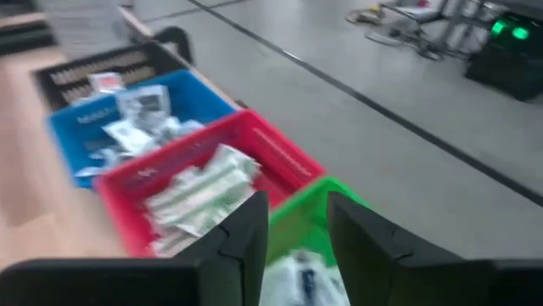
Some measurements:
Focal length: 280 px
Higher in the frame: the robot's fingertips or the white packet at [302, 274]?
the robot's fingertips
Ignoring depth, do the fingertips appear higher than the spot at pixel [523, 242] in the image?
yes
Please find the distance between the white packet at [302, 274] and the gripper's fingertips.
11.1 cm
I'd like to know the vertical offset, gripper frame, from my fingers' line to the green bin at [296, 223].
down 7.4 cm
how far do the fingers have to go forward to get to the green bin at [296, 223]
9.2 cm
